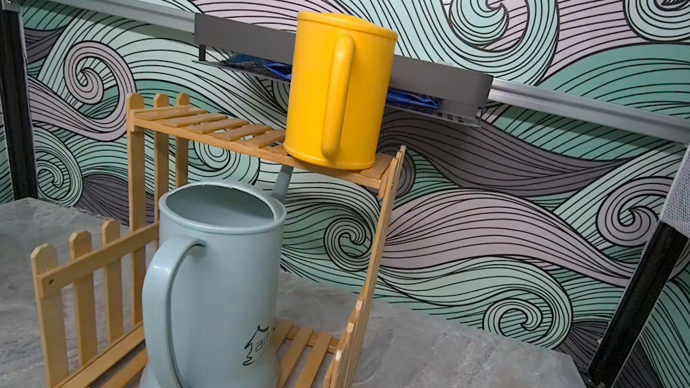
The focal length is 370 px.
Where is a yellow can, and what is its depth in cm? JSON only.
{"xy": [342, 49], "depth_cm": 29.1}
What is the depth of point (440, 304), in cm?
68.3
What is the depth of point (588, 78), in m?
0.537
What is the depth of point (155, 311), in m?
0.265
